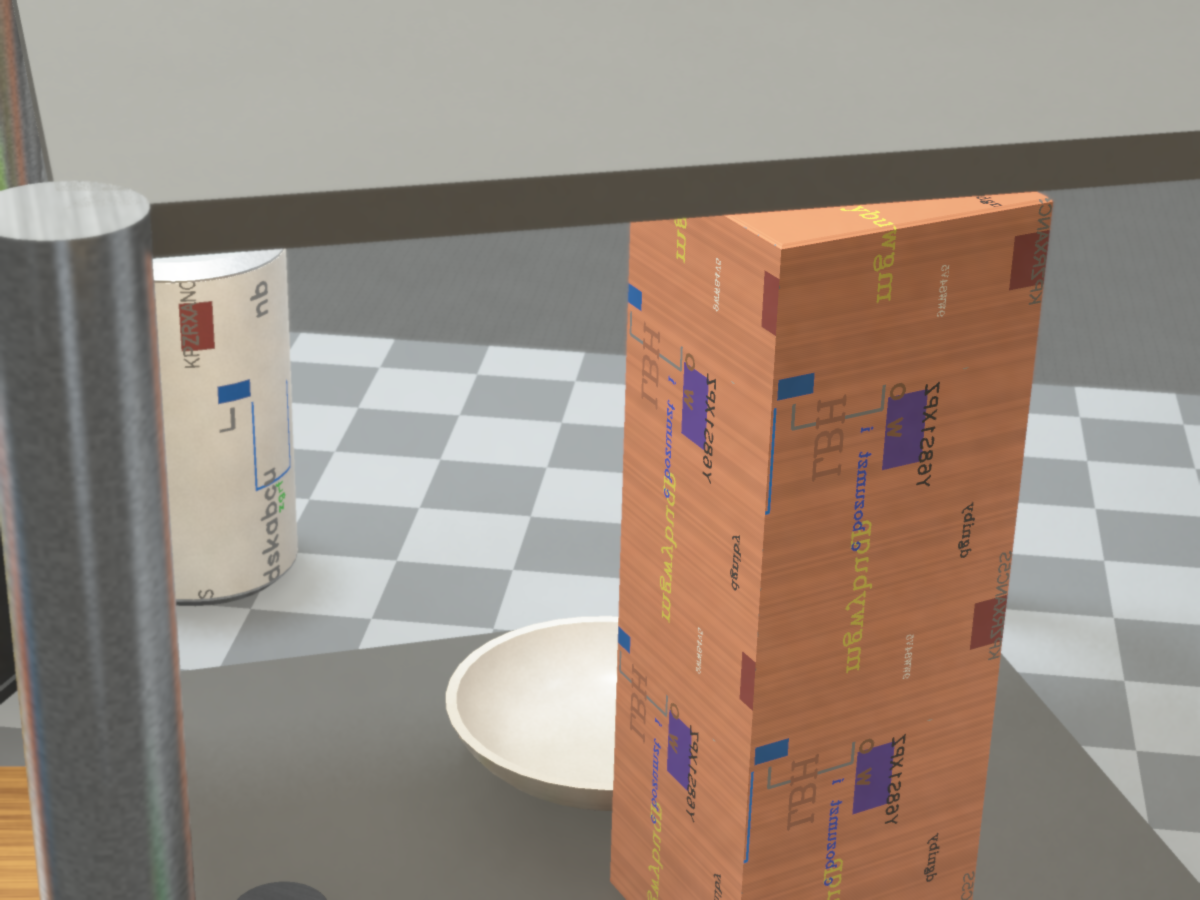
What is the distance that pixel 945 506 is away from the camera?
519 millimetres

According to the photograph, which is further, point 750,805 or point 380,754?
point 380,754

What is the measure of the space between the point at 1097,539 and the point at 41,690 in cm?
58.6

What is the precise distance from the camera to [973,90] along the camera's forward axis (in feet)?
1.020

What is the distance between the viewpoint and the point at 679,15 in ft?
1.128

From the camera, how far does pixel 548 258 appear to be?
3041mm

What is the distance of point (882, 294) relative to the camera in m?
0.485

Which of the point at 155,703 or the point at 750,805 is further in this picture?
the point at 750,805

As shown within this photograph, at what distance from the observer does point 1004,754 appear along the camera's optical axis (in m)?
0.666

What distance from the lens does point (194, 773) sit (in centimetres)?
64.7

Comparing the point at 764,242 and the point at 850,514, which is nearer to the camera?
the point at 764,242

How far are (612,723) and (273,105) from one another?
0.396 m

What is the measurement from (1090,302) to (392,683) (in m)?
2.370

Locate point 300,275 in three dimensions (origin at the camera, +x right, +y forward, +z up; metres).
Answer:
(-0.395, 2.963, 0.230)

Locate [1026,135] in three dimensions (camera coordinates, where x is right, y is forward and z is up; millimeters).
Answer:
(56, 293, 41)

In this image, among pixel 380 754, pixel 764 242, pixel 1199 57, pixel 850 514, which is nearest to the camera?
pixel 1199 57

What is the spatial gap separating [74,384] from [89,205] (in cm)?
2.1

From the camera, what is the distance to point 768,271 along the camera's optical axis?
473 millimetres

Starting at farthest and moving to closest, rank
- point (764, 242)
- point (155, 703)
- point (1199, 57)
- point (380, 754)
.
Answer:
point (380, 754) > point (764, 242) > point (1199, 57) > point (155, 703)

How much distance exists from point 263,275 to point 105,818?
44.2 cm

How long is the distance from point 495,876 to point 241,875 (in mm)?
68

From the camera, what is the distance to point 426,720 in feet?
2.216

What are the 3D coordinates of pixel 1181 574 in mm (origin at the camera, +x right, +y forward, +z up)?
(203, 785, -44)
